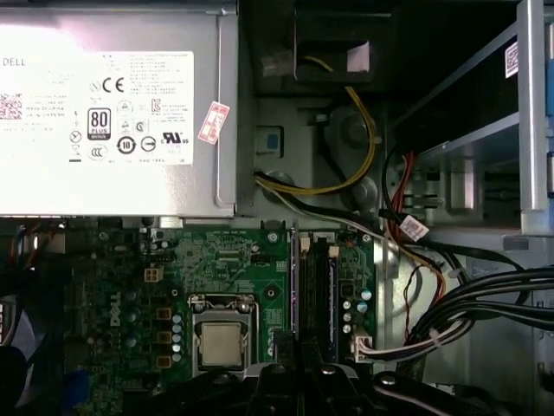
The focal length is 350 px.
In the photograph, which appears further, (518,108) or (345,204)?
(345,204)

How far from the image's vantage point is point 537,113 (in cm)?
12.2

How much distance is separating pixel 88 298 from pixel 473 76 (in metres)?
0.29

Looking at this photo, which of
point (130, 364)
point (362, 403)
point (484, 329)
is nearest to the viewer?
point (362, 403)

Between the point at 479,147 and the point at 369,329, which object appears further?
the point at 369,329

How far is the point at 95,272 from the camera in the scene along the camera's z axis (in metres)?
0.27

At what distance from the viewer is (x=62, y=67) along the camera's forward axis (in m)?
0.13

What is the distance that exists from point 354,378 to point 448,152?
0.15 meters

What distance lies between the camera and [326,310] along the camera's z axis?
0.839 feet

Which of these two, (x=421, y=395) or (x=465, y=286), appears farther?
(x=465, y=286)

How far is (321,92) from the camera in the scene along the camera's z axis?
0.894 ft

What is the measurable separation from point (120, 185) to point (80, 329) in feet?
0.64

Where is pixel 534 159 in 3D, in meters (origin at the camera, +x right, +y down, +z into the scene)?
(0.093, -0.019, 0.122)

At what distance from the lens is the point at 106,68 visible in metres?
0.13

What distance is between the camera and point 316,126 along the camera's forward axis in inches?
11.01

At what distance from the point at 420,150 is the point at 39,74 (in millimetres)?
205

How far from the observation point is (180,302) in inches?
10.39

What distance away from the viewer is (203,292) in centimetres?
26.5

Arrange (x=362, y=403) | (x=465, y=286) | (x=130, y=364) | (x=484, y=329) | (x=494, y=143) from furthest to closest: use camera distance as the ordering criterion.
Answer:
1. (x=484, y=329)
2. (x=130, y=364)
3. (x=465, y=286)
4. (x=494, y=143)
5. (x=362, y=403)

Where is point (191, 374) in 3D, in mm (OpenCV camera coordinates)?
(-64, 125, 261)

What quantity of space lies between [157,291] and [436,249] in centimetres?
20.1

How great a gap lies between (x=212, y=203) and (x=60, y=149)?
0.06 metres

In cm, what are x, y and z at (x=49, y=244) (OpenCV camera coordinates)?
(-15.4, 2.3, 23.2)
